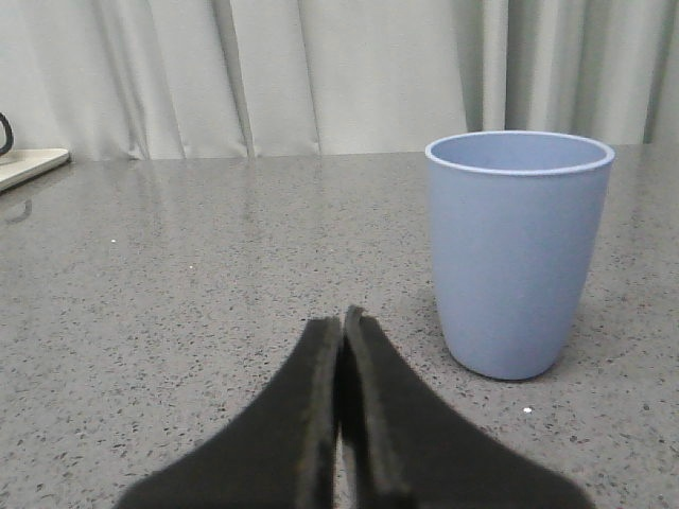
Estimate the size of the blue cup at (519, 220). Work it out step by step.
True span ≈ 12.1 cm
Endpoints: (519, 130), (519, 380)
Span in the image = 380 − 130 = 250 px
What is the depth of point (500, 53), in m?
0.641
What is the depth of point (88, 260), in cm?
40.3
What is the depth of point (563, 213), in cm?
20.1
